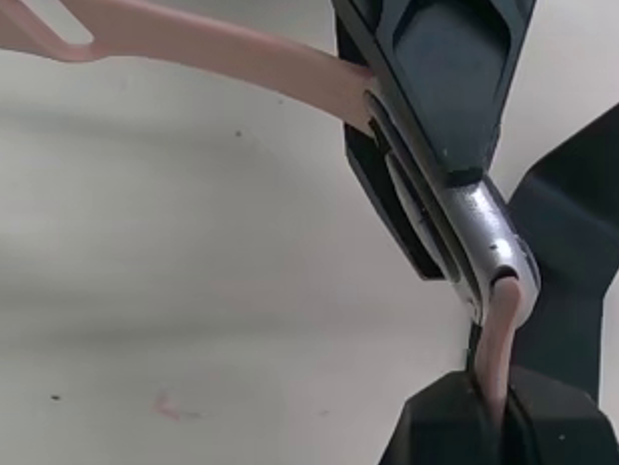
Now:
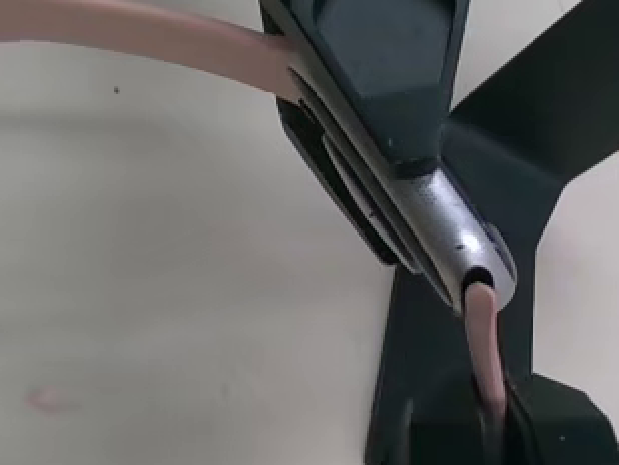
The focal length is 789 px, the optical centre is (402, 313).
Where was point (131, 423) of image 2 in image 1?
[240, 435]
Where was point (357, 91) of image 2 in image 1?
moved
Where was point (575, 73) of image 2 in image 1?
out of view
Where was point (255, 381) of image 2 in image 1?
[348, 405]
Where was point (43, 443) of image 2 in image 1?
[165, 447]
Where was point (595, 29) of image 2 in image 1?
out of view
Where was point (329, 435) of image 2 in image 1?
hidden
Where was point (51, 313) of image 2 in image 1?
[176, 331]
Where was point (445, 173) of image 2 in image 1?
moved
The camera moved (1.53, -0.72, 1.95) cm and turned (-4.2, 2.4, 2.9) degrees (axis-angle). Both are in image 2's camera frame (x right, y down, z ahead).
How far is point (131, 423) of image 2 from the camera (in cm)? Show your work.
Same point in image 1: (240, 435)
Lens distortion: small
Without the rotation = (240, 435) rotated by (4.2, -2.4, -2.9) degrees = (212, 386)
Shift in x = 212 - 131 = 81 px
Pixels from centre = 212 - 402 = -190 px
Depth = (focal length * move right - pixels from centre * move ahead) / shift = (789 * 1.53 - (-190) * 1.95) / 81 = (1207.17 - (-370.5)) / 81 = 1577.67 / 81 = 19.5 cm
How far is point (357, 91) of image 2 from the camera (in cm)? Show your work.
Same point in image 1: it moved, so can't triangulate
Depth: about 9.3 cm
